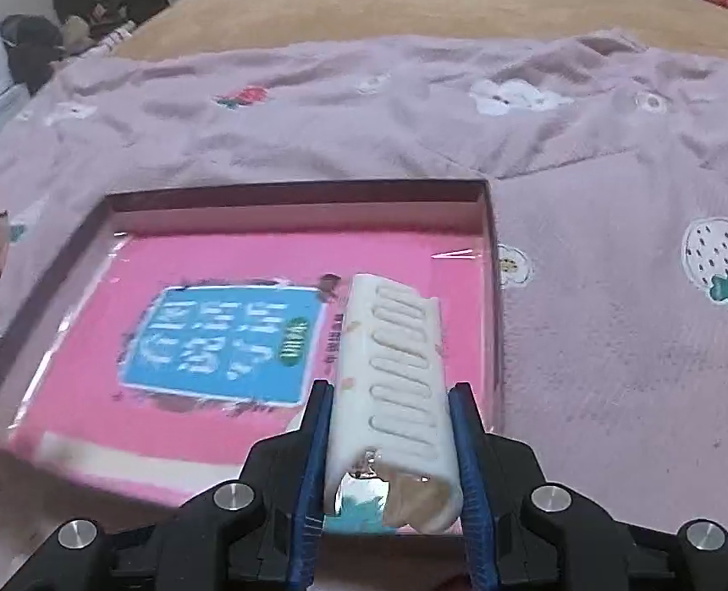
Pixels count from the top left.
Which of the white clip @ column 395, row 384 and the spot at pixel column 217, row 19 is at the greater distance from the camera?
the spot at pixel column 217, row 19
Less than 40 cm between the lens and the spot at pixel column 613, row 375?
yes
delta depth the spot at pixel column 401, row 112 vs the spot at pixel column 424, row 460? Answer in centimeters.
34.9 cm
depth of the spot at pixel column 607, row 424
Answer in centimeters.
22.6 cm
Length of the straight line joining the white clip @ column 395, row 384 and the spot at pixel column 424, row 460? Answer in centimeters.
1.8 cm
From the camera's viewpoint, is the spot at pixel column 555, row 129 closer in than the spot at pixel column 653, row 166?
no
